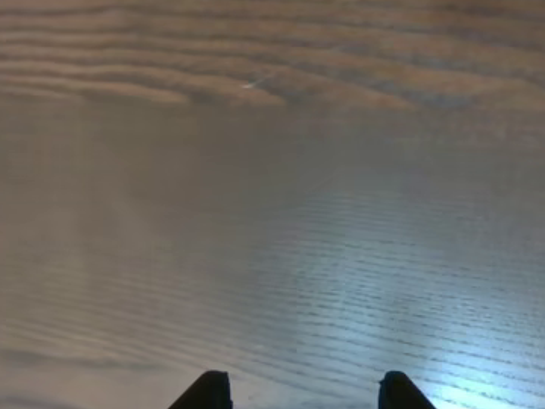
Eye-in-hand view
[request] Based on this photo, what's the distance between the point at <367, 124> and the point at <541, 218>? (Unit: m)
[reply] Approximately 0.105 meters
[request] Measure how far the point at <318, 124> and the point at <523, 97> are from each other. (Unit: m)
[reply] Approximately 0.108 meters
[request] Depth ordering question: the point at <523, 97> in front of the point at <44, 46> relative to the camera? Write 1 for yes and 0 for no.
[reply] 1
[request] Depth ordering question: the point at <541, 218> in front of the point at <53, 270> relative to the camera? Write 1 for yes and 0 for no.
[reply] 1
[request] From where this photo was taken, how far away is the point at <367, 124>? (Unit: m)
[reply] Approximately 0.273 meters
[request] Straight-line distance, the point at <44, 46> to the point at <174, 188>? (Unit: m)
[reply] Approximately 0.128 meters
